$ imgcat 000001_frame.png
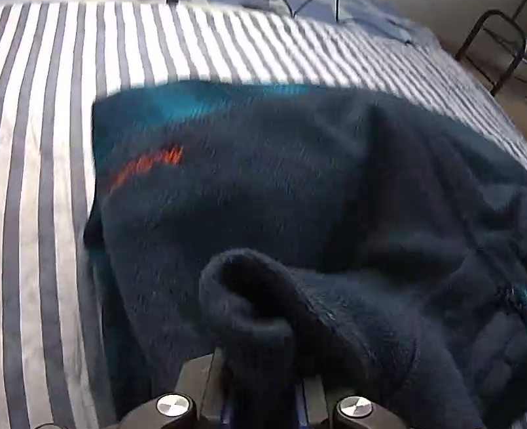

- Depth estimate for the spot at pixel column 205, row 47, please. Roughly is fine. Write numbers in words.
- Four hundred eleven millimetres.
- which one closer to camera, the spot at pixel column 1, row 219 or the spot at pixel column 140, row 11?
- The spot at pixel column 1, row 219.
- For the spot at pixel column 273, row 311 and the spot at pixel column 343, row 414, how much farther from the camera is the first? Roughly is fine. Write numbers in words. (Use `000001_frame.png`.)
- Twenty-one millimetres.
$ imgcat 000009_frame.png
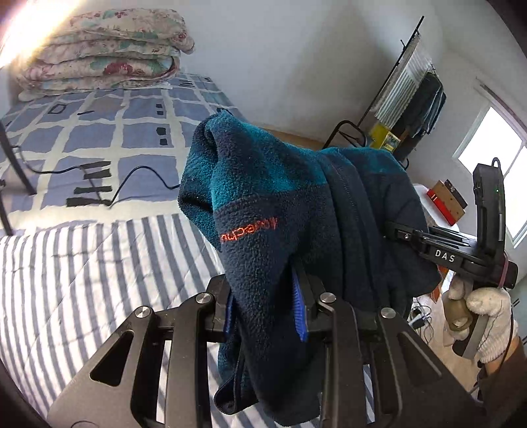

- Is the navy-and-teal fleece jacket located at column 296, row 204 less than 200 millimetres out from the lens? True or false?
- True.
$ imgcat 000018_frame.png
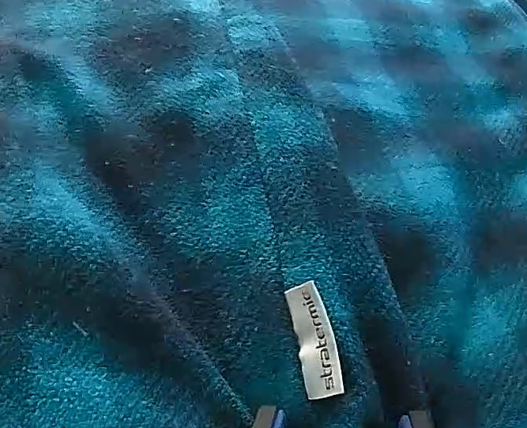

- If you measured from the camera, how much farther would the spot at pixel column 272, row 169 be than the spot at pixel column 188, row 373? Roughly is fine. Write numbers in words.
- Thirty-seven millimetres.
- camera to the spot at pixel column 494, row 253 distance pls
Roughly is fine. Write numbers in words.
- One hundred fifty-six millimetres.
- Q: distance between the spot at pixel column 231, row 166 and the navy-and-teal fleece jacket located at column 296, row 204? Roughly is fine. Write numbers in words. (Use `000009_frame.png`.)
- Forty-three millimetres.
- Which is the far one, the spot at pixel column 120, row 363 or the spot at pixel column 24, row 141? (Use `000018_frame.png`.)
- The spot at pixel column 24, row 141.
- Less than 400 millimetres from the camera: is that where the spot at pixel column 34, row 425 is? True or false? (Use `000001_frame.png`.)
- True.
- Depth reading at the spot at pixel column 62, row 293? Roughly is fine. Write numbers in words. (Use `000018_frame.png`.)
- One hundred thirteen millimetres.
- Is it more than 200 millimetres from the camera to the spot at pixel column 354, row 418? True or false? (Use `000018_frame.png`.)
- False.
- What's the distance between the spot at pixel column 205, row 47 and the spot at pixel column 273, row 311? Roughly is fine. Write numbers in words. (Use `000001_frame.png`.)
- Three hundred eighty-four millimetres.
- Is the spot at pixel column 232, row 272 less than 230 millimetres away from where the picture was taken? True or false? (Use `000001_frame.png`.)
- True.
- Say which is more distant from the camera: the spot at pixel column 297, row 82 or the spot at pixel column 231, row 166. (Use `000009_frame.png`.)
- The spot at pixel column 297, row 82.
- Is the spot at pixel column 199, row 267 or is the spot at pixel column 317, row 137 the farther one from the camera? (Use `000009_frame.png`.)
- The spot at pixel column 317, row 137.
